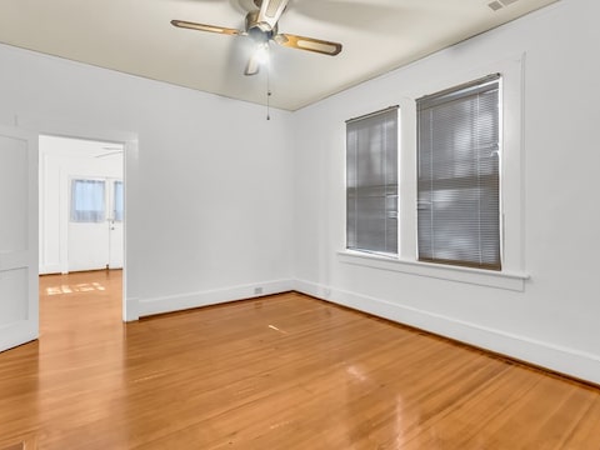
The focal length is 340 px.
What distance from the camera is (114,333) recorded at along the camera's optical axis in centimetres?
344

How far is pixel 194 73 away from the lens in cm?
380

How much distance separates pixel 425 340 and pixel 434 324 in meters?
0.23

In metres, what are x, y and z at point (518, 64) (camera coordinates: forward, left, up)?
(2.85, -1.78, 1.31)

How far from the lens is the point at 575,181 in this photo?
8.52 ft

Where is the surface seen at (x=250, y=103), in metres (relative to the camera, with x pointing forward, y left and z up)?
(4.81, 0.70, 1.72)

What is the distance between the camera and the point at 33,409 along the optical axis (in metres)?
2.08

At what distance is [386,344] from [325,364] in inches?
29.0

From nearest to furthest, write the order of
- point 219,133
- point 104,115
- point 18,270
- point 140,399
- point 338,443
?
1. point 338,443
2. point 140,399
3. point 18,270
4. point 104,115
5. point 219,133

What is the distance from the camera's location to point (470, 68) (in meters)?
3.17

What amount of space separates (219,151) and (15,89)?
215 cm

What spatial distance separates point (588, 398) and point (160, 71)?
4721 mm

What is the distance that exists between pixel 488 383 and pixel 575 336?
0.76 metres

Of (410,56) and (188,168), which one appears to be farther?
(188,168)

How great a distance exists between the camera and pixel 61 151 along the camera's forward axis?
6.57m

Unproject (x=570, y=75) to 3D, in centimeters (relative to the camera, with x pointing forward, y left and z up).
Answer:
(260, -200, 111)

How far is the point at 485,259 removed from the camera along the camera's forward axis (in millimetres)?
3101

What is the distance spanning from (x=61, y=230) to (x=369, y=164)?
6140 millimetres

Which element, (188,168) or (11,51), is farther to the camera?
(188,168)

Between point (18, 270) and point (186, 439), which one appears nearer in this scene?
point (186, 439)

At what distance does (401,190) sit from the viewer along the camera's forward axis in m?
3.77

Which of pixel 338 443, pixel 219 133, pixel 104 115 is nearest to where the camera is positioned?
pixel 338 443

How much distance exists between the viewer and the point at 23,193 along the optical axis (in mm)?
3099
